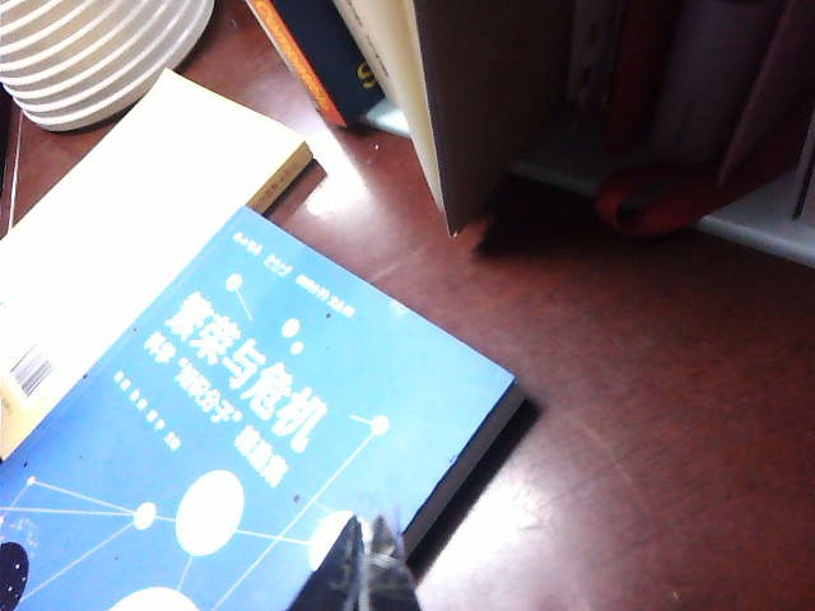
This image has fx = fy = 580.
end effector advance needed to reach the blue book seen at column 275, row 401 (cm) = 10
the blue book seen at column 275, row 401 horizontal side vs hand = left
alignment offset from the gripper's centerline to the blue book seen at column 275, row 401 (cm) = 5 left, 6 down
